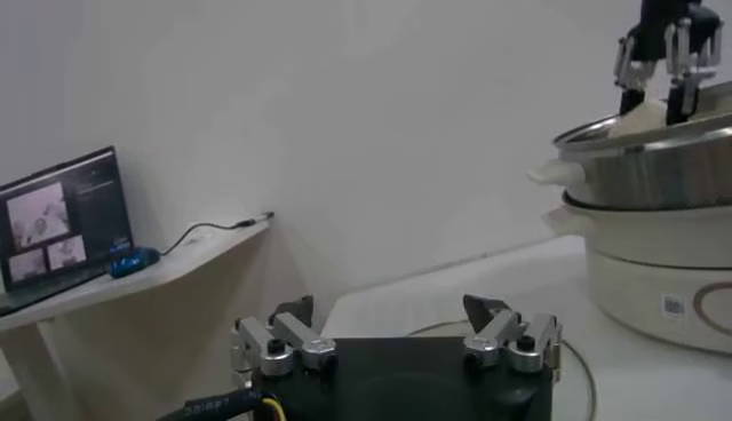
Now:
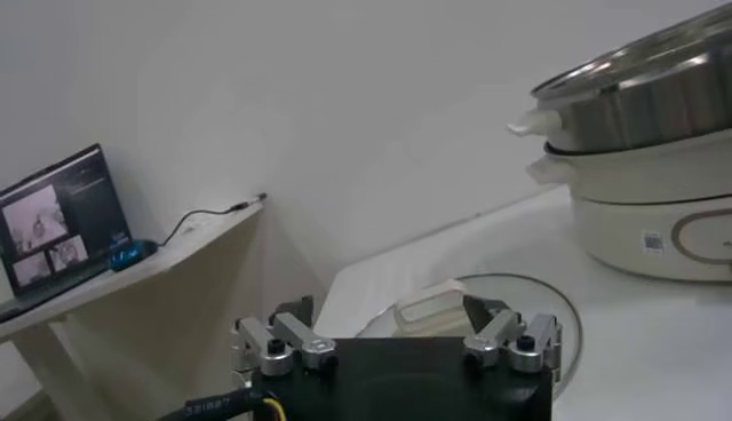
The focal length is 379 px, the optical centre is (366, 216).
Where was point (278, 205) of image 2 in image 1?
[284, 225]
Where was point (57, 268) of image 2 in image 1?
[53, 266]
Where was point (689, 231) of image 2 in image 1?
[712, 300]
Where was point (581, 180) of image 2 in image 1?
[600, 234]
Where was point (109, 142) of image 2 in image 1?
[120, 145]
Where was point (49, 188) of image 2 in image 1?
[57, 185]
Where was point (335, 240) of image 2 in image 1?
[338, 266]
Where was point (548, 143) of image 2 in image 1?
[566, 193]
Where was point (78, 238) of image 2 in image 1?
[79, 238]
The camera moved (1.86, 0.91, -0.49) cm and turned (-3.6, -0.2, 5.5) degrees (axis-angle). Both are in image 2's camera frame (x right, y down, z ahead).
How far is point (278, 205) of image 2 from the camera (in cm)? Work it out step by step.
In image 1: (284, 225)
Lens distortion: small
Without the rotation = (284, 225) rotated by (3.6, 0.2, -5.5) degrees = (285, 209)
Disparity in x = 285 − 278 = 7 px, too small to triangulate
Depth ≈ 82.6 cm
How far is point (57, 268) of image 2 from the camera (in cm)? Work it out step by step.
In image 1: (53, 266)
Lens distortion: small
Without the rotation = (53, 266) rotated by (3.6, 0.2, -5.5) degrees = (63, 271)
Disparity in x = 63 − 57 = 6 px, too small to triangulate
Depth ≈ 83.3 cm
